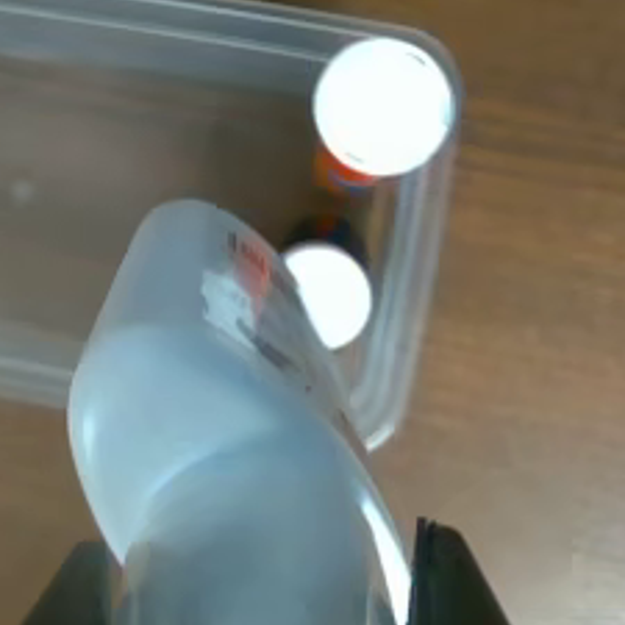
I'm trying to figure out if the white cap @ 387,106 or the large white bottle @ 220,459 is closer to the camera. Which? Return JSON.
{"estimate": "large white bottle"}
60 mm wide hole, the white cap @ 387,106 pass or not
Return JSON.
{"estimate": true}
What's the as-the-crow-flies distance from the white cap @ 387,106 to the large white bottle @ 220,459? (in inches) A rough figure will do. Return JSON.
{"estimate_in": 6}
